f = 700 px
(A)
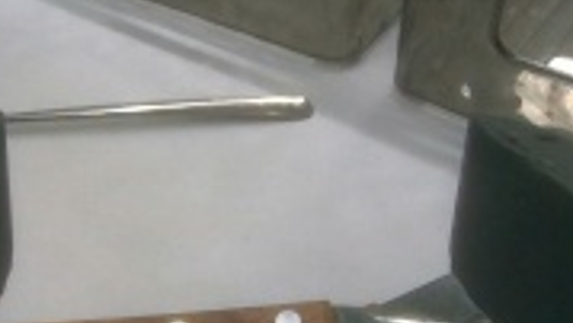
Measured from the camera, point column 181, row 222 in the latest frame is 22 cm away.
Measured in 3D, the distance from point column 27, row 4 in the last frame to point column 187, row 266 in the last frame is 18 cm.
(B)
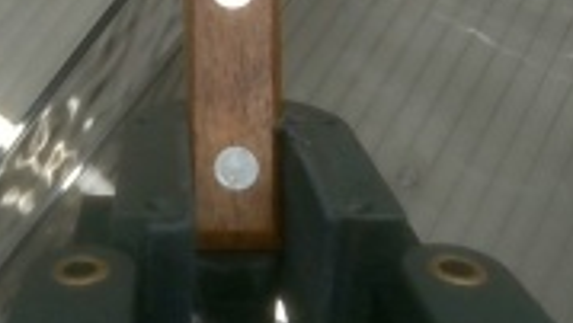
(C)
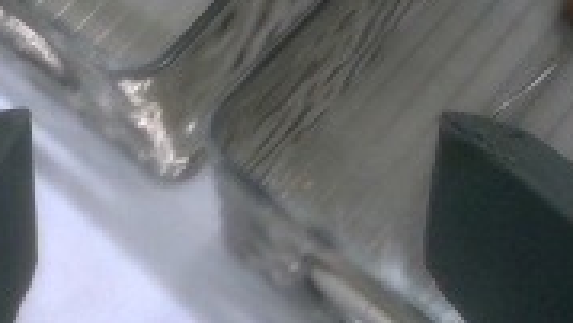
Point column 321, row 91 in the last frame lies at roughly 22 cm from the camera.
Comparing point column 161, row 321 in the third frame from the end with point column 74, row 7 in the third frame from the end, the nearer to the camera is point column 161, row 321 in the third frame from the end.
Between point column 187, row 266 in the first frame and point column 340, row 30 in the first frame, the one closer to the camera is point column 187, row 266 in the first frame.
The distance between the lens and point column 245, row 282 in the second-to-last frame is 9 cm.
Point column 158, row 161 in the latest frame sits 22 cm from the camera.
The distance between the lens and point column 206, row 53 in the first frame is 29 cm.
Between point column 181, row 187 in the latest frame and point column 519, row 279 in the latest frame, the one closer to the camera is point column 519, row 279 in the latest frame.
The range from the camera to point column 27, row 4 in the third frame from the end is 32 cm.
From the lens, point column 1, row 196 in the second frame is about 18 cm away.
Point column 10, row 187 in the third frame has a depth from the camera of 8 cm.
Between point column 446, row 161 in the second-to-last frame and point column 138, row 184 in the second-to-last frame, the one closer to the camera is point column 138, row 184 in the second-to-last frame.
